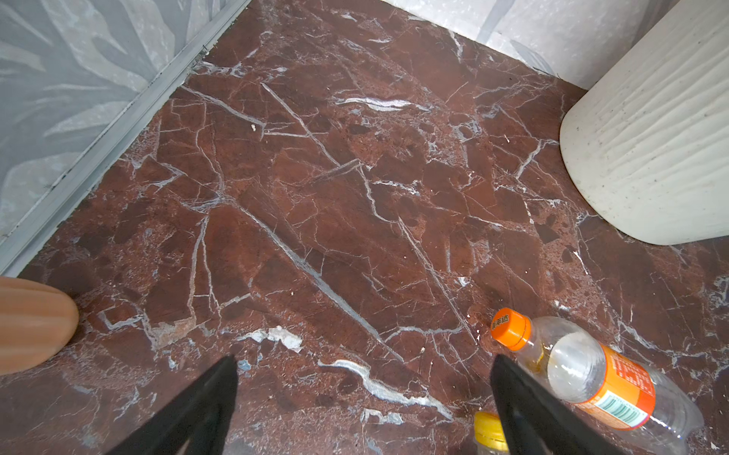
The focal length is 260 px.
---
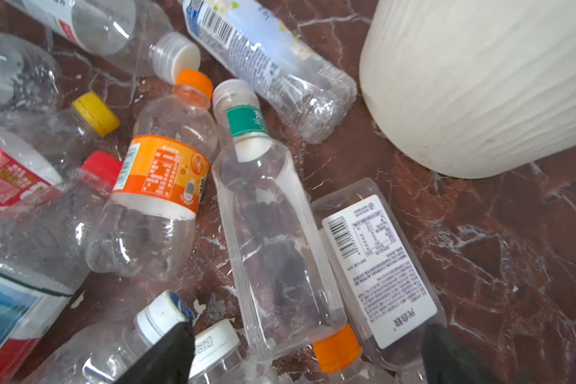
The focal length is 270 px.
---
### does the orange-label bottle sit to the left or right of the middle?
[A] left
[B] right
A

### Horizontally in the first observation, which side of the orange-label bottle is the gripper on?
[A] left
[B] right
A

